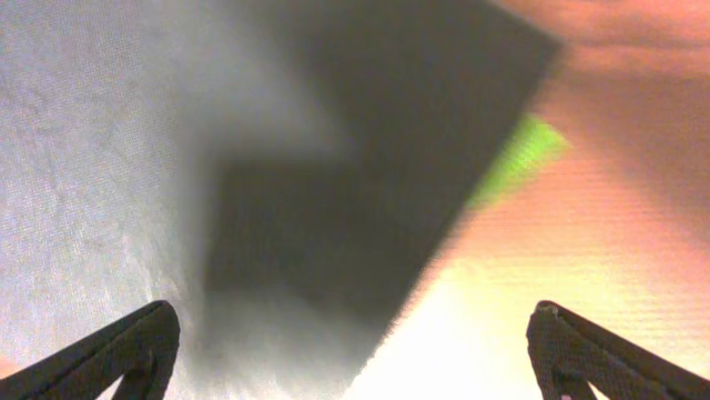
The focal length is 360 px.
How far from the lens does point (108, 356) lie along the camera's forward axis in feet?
0.225

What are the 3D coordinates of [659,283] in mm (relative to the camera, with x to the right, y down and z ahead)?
(165, 46, 191)

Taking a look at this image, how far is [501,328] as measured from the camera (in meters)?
0.193

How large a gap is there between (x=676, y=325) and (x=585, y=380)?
169 millimetres

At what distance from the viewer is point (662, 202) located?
0.192 metres

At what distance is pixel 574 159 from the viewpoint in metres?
0.193

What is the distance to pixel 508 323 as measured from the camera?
193 millimetres

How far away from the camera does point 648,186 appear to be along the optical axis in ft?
0.630

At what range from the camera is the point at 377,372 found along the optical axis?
19.4 centimetres

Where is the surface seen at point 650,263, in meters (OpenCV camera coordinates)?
(0.161, 0.035, 0.191)

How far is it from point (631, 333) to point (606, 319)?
0.050 feet

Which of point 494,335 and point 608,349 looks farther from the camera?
point 494,335

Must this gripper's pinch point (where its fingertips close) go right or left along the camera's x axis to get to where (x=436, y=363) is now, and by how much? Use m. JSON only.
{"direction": "right", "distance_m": 0.046}

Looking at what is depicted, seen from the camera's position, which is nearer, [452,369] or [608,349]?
[608,349]

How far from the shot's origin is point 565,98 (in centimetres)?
19.4

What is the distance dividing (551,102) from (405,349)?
155mm

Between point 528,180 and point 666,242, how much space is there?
80mm

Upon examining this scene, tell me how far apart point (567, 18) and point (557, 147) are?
0.071 meters

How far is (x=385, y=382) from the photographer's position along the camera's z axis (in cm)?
19.4

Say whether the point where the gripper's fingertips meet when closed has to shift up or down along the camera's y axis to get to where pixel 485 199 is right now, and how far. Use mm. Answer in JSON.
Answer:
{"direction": "up", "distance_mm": 34}

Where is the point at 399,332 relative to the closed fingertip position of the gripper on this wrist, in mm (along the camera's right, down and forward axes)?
(26, 38, 100)

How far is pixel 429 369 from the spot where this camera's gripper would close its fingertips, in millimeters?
122

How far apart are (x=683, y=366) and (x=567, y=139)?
0.442 ft

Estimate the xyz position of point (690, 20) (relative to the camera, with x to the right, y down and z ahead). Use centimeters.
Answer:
(18.2, -9.5, 19.3)

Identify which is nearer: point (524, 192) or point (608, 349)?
point (608, 349)
